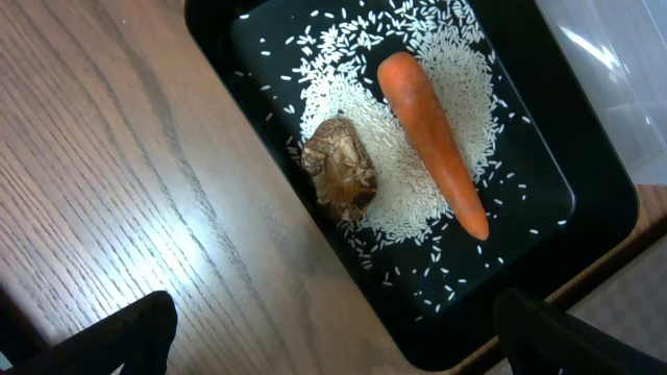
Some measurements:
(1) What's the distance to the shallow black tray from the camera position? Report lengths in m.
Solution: 0.251 metres
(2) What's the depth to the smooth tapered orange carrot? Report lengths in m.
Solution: 0.209 metres
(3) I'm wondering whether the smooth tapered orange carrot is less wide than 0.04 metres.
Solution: Yes
